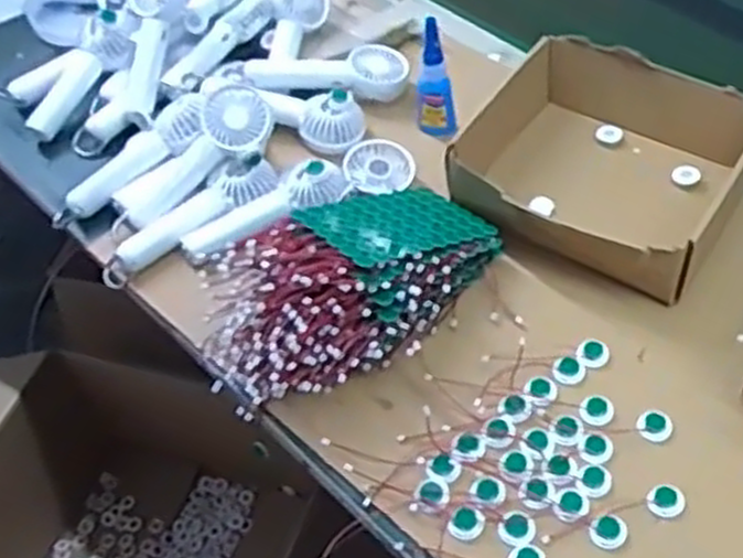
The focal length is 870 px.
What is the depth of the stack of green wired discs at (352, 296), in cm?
63.2
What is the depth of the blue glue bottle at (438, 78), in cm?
76.3
